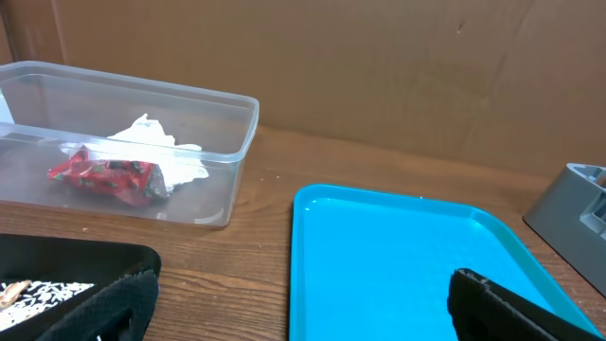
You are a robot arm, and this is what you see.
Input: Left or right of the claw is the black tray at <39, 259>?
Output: Left
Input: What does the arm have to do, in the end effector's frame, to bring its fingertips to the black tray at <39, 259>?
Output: 21.1 cm left, 9.7 cm down and 11.6 cm forward
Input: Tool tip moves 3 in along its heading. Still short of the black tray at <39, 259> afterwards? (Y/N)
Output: Y
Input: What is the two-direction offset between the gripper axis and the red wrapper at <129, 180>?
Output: 17.6 cm left and 7.1 cm down
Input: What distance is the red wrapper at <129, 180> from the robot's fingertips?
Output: 27.6 cm
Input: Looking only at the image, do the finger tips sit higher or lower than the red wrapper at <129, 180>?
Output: Lower
